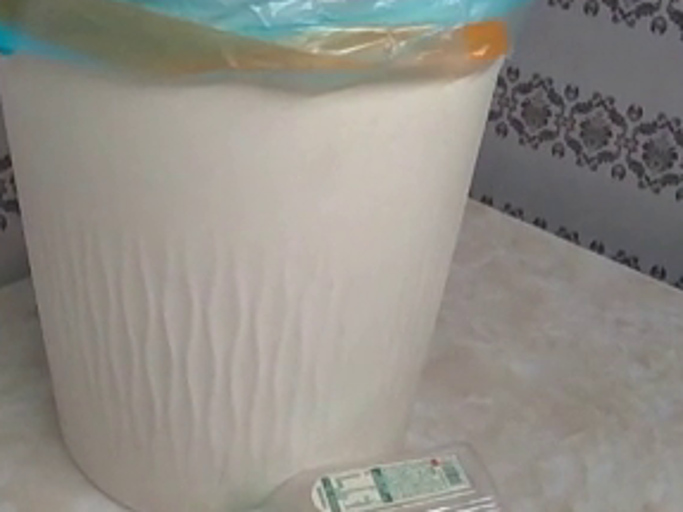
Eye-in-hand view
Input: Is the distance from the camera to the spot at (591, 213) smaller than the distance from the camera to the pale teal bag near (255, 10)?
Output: No.
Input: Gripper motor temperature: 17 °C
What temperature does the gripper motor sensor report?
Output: 17 °C
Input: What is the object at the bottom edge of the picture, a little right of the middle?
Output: It is a clear plastic item, possibly a bottle or container, with a printed label.
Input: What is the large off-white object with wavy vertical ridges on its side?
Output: a trash bin
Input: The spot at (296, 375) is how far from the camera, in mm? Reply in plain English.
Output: As far as I can tell, the spot at (296, 375) is 446 mm from the camera.
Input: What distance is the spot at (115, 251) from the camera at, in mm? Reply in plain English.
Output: The spot at (115, 251) sits 404 mm from the camera.
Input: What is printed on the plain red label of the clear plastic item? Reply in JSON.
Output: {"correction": "The label is not plain red; it is mostly white and green.", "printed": "small text and a barcode-like patch, too blurry to read"}
